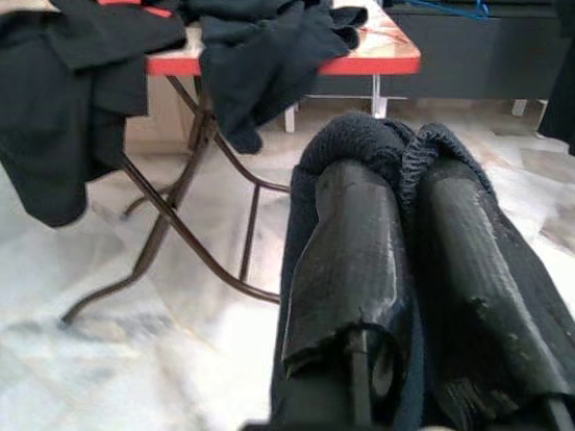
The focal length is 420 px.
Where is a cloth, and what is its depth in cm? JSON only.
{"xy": [69, 66], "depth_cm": 43.3}
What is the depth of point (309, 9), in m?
0.512
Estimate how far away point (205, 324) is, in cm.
101.9
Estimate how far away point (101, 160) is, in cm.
50.3
